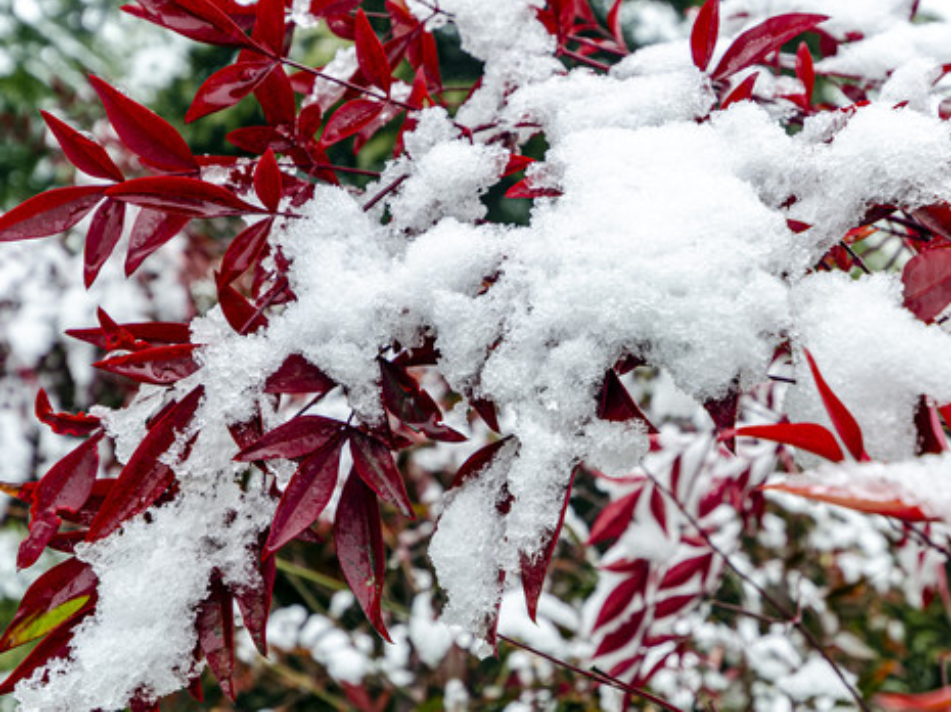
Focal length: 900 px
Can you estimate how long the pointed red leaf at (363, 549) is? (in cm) 4.8 centimetres.
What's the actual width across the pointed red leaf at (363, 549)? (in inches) 0.5 inches.
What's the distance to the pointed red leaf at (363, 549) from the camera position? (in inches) 10.3 inches.
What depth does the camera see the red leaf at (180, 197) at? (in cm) 25.5 centimetres.
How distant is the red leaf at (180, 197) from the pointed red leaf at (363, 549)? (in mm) 113 millimetres.
